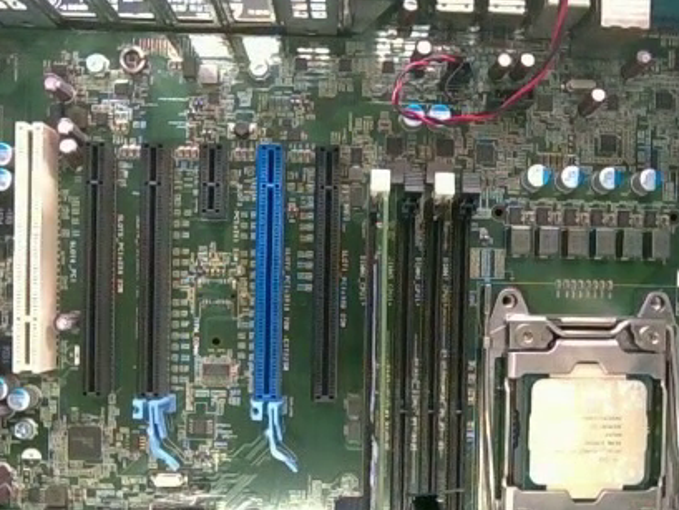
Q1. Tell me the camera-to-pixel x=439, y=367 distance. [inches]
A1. 9.3 inches.

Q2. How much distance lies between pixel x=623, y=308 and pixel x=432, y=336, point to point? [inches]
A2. 2.9 inches.

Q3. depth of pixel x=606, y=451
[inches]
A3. 9.0 inches.

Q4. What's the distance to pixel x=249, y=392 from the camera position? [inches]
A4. 9.3 inches.

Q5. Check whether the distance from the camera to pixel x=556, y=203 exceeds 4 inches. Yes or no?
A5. Yes.

